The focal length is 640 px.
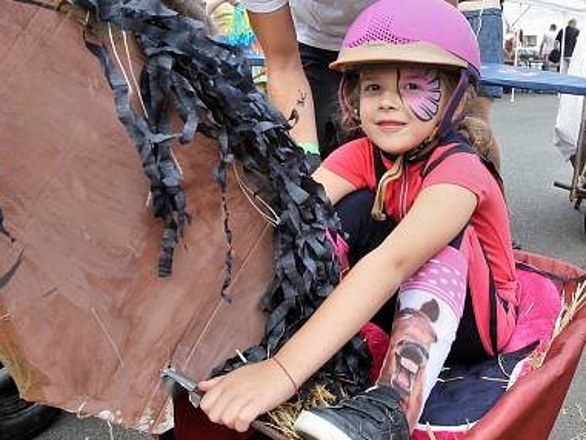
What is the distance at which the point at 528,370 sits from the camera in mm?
1715

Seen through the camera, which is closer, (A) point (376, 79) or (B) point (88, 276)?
(B) point (88, 276)

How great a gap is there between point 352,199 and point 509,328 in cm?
63

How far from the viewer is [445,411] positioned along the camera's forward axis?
1.67 metres

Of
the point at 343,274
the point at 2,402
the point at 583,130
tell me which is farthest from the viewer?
the point at 583,130

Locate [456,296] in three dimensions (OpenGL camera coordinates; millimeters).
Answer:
(428, -198, -1634)

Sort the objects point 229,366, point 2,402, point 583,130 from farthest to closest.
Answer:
1. point 583,130
2. point 2,402
3. point 229,366

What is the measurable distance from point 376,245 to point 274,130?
712 mm

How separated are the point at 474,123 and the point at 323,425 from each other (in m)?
1.22

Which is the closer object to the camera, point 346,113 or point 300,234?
point 300,234

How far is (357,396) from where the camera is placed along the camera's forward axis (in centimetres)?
146

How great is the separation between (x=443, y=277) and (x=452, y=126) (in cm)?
47

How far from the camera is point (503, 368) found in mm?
1820

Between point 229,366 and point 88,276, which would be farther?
point 229,366

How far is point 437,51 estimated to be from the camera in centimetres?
167

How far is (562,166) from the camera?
6630 mm

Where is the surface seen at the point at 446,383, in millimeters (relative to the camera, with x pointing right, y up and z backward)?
(445, -468, -1810)

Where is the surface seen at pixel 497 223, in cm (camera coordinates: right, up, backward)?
(61, -1, -185)

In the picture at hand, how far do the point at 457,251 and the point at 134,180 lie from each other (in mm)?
893

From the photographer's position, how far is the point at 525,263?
2.29m

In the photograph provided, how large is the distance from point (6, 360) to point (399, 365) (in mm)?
861

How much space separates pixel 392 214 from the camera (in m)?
1.87

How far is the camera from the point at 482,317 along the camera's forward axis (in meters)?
1.80
